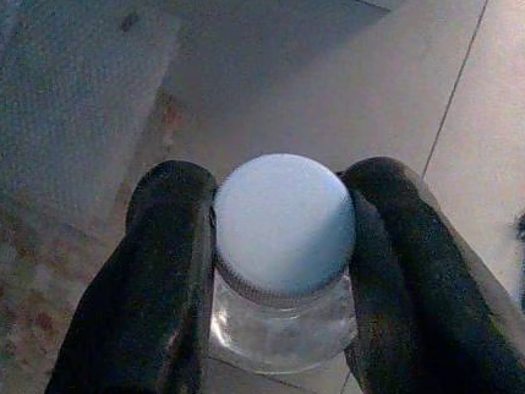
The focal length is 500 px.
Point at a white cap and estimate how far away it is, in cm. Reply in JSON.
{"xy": [283, 208], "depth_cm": 8.7}
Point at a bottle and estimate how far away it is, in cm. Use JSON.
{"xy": [269, 257], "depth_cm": 8.5}
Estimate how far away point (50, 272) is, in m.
0.633
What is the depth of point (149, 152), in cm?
62.6
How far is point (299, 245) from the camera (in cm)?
8.5
